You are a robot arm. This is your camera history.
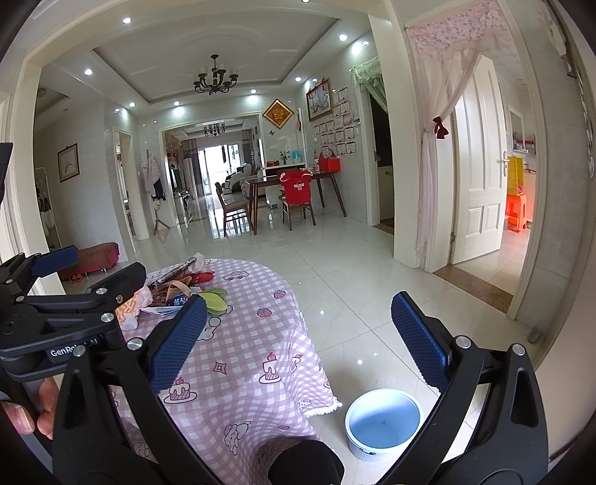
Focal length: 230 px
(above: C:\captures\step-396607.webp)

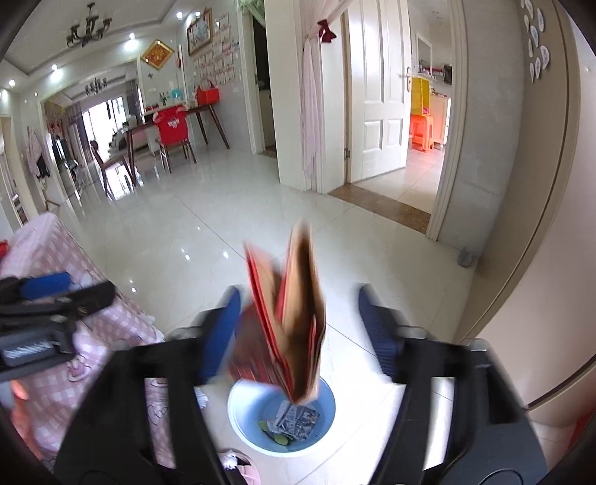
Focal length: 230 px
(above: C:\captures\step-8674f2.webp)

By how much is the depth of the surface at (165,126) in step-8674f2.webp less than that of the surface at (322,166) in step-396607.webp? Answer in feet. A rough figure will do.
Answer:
4 feet.
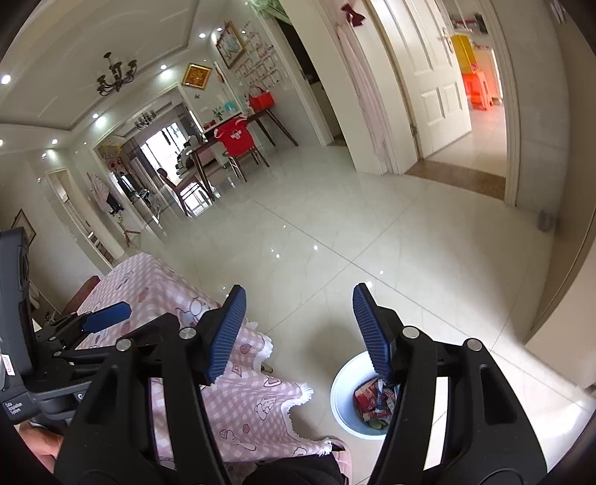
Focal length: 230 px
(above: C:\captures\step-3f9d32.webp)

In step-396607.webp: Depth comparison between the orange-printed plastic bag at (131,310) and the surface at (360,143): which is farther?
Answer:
The surface at (360,143).
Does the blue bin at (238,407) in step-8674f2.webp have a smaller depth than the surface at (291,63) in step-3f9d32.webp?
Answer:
Yes.
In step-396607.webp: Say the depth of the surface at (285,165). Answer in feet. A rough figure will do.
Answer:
15 feet.
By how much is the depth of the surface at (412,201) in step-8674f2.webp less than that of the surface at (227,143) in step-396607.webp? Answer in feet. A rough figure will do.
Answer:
12 feet.
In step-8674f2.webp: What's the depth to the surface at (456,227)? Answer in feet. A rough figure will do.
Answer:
3 feet.
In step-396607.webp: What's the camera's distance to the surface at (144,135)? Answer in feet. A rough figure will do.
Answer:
12 feet.
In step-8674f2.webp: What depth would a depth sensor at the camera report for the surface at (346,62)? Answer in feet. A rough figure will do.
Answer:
4 feet.
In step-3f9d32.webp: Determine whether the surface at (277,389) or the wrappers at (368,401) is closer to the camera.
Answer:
The surface at (277,389).
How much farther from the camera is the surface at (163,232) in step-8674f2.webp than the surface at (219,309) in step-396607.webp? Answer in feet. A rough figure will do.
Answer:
3 feet.
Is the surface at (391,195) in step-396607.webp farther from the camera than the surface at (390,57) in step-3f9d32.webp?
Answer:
Yes.
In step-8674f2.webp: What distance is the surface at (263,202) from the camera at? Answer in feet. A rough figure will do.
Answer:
5 feet.
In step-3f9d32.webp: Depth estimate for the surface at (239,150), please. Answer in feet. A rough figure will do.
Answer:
9 feet.
